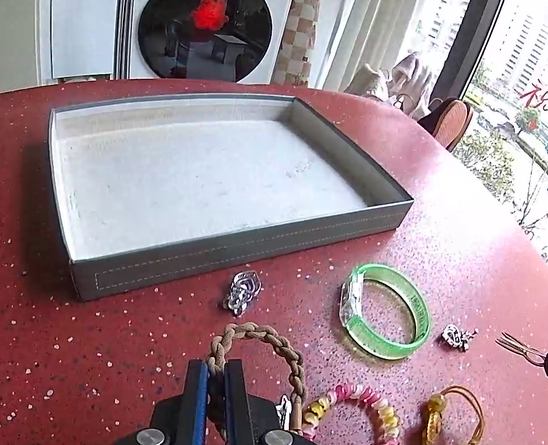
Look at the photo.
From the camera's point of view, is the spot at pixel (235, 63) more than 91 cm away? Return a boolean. true
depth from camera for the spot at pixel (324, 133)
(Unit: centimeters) About 40.7 cm.
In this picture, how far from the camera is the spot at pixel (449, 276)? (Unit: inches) 12.3 in, roughly.
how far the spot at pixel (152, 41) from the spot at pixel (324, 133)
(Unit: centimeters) approx 100.2 cm
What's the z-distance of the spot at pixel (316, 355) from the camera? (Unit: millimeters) It's roughly 205 mm from the lens.
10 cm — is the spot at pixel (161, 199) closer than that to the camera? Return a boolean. false
